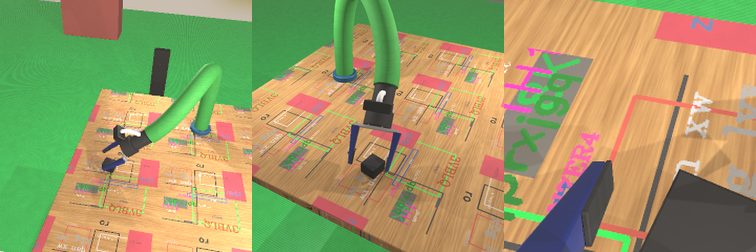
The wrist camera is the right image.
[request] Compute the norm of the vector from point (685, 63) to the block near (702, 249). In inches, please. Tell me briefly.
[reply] The distance from point (685, 63) to the block near (702, 249) is 4.8 inches.
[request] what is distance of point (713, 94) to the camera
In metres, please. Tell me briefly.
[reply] Measured from the camera, point (713, 94) is 0.196 metres away.
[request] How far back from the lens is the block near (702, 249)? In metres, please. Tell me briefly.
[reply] Measured from the camera, the block near (702, 249) is 0.125 metres away.
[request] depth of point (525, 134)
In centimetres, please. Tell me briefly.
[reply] Point (525, 134) is at a depth of 20.3 centimetres.
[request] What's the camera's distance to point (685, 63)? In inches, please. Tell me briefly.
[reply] Point (685, 63) lies at roughly 8.3 inches from the camera.
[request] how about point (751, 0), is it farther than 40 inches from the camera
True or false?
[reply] true
